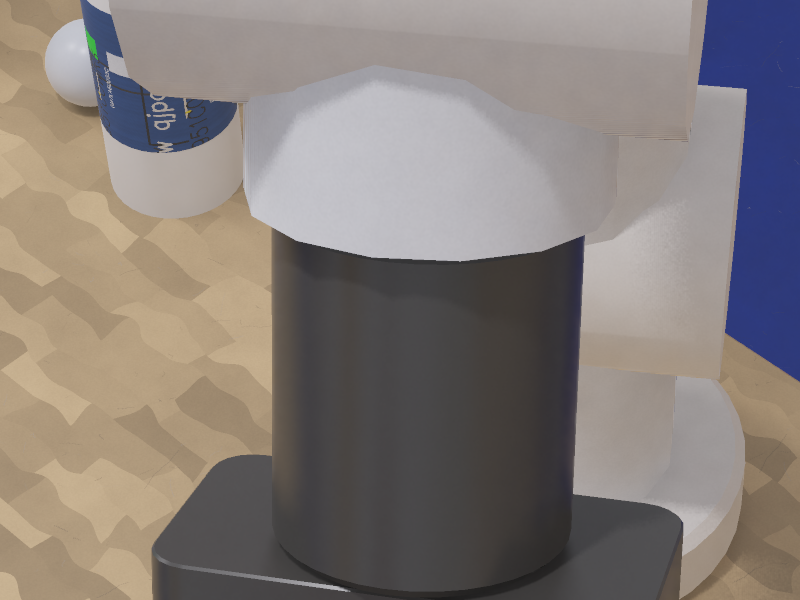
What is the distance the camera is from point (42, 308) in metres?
1.085

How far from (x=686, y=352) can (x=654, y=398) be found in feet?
0.213

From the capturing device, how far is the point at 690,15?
1.526ft

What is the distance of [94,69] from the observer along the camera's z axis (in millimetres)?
1077

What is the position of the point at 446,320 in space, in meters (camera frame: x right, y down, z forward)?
(0.009, 0.004, 0.512)

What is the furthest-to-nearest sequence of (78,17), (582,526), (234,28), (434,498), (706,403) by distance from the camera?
(78,17), (706,403), (582,526), (434,498), (234,28)

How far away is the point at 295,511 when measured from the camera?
0.543 m

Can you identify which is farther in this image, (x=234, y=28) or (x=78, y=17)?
(x=78, y=17)

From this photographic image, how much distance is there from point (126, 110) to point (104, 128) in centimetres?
3.0

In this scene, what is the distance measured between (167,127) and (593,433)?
0.856ft

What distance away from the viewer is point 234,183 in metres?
1.125

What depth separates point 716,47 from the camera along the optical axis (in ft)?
8.080

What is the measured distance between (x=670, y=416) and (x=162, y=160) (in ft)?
0.883

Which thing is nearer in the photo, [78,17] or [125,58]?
[125,58]

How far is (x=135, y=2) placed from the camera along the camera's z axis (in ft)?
1.586

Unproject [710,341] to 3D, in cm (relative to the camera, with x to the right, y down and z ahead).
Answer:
(10.3, 1.4, 85.2)

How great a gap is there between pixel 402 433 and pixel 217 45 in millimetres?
89

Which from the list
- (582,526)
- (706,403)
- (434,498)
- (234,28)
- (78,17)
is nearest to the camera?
(234,28)

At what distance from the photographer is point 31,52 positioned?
3.925ft

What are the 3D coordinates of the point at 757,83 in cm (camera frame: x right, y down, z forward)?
(33.9, -20.5, 242.6)

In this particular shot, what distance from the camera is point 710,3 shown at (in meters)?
2.506

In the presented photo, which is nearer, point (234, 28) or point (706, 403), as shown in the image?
point (234, 28)

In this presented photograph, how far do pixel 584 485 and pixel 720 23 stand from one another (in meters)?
1.600
